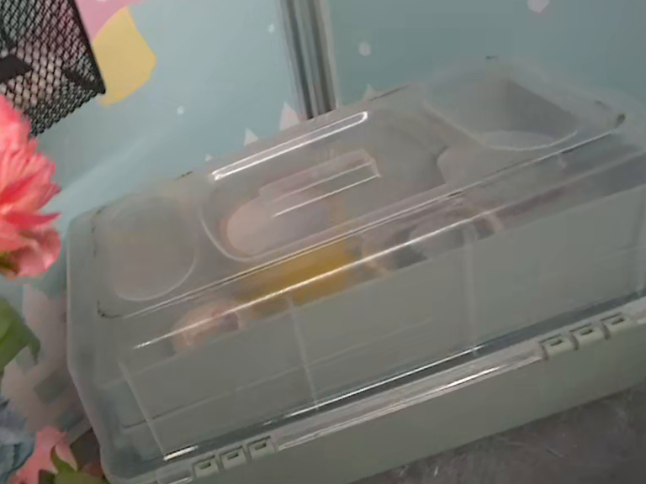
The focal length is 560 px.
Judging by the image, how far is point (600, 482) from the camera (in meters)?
0.472

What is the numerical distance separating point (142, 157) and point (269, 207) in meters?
0.212

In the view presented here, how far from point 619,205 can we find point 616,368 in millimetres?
130

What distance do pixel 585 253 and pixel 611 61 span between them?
0.171 m

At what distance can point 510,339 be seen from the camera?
0.426 metres

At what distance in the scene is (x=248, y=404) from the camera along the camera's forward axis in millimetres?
378

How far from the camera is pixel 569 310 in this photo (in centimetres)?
43.7

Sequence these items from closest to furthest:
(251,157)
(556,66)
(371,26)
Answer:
(251,157)
(556,66)
(371,26)

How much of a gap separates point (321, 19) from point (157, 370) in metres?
0.453

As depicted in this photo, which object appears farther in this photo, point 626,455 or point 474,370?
point 626,455

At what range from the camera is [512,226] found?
392 millimetres

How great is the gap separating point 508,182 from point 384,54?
0.286 m

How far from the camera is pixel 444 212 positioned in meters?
0.385

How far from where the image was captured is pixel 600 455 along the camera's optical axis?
0.488 m

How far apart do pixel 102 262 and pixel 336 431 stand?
197mm

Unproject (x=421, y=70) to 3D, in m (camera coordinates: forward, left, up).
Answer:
(0.625, -0.085, 0.157)

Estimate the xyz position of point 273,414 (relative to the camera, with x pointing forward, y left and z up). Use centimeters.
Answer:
(39.0, 3.5, -11.1)

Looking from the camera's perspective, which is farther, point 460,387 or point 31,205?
point 460,387

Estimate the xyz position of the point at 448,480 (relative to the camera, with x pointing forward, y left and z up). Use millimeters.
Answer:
(478, -89, -173)

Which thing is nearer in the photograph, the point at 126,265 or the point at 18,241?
the point at 18,241

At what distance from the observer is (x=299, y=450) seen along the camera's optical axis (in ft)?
1.286

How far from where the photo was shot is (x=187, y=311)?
34.0 centimetres

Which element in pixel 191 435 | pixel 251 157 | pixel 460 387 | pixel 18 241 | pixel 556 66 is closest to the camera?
pixel 18 241
